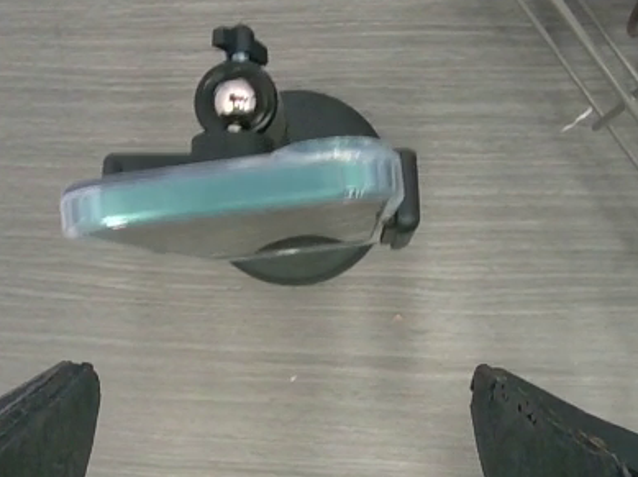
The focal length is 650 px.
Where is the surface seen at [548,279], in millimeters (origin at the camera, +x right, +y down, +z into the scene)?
(129, 24, 366)

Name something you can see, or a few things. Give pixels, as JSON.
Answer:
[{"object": "phone stand", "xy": [300, 254]}]

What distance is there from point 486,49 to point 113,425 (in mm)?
310

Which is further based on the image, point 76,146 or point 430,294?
point 76,146

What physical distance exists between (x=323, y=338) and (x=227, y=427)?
0.254 feet

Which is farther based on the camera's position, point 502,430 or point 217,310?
point 217,310

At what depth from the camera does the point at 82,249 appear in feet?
1.270

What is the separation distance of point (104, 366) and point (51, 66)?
187mm

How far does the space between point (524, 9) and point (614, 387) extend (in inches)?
8.63

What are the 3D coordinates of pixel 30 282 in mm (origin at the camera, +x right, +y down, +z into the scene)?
(-177, 27, 387)

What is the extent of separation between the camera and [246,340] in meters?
0.374

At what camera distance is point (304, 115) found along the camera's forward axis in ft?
1.215

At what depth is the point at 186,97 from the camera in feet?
1.288

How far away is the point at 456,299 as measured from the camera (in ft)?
1.208

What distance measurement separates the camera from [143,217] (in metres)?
0.130

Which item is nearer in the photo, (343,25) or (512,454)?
(512,454)

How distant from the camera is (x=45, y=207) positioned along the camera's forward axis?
0.392 meters

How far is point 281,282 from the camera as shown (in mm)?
372
